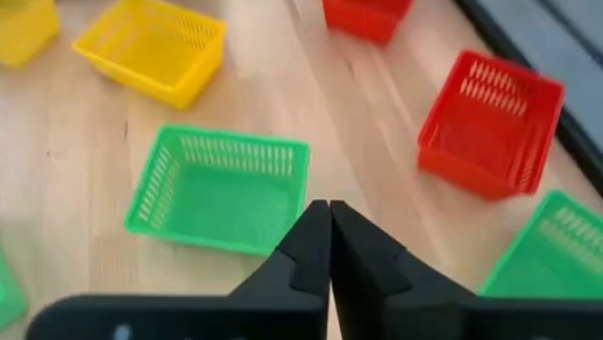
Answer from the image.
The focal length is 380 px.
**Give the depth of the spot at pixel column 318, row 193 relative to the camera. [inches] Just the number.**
15.9

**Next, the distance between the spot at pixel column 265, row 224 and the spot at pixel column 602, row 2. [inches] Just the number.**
80.3

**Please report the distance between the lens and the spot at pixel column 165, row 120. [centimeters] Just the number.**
44.3

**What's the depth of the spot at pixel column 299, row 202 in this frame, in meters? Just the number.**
0.366

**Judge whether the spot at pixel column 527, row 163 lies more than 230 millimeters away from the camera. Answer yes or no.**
yes

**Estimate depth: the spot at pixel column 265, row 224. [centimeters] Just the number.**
38.5

